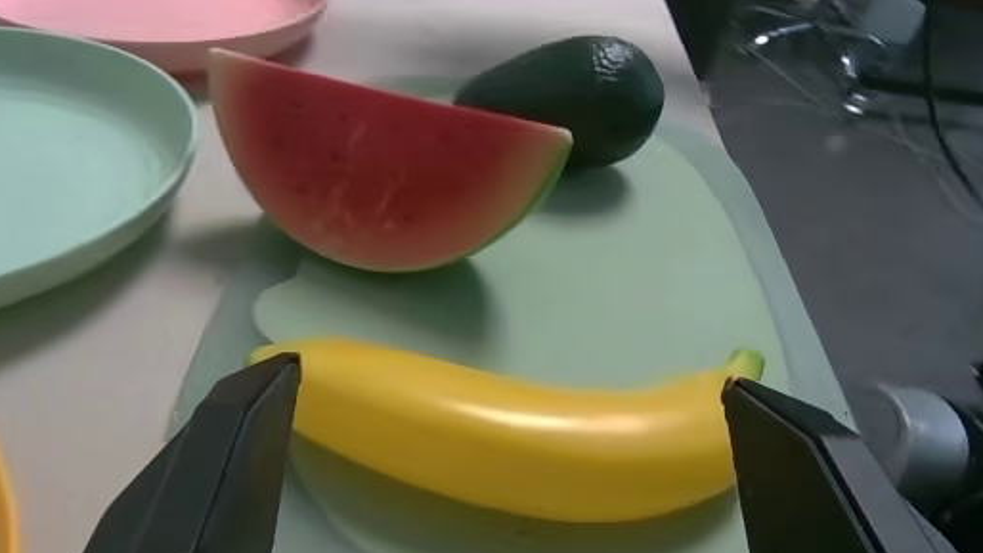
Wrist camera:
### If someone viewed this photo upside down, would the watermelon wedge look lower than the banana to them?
yes

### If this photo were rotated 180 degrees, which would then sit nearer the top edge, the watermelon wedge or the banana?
the banana

